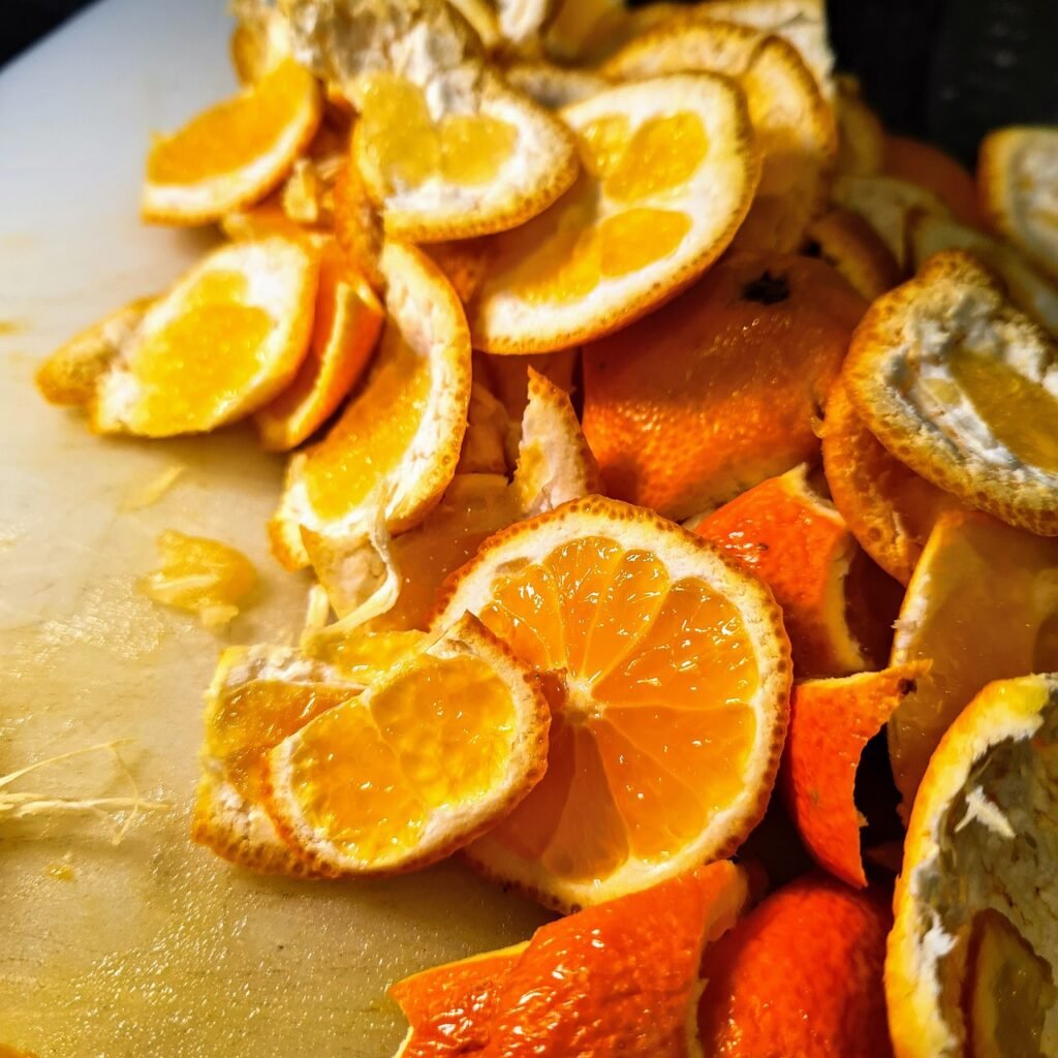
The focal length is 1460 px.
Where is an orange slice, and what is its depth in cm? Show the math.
Position in the image: (630, 697)
Edge pixels: (612, 500), (647, 884)
Span in pixels = sqrt((647 - 612)^2 + (884 - 500)^2) = 386 px
Physical span: about 6.5 cm
Distance from the camera = focal length * physical span / span in pixels = 1460 * 6.5 / 386 = 24.6 cm
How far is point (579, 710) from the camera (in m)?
0.25
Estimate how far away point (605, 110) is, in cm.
30.3
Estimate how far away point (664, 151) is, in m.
0.29
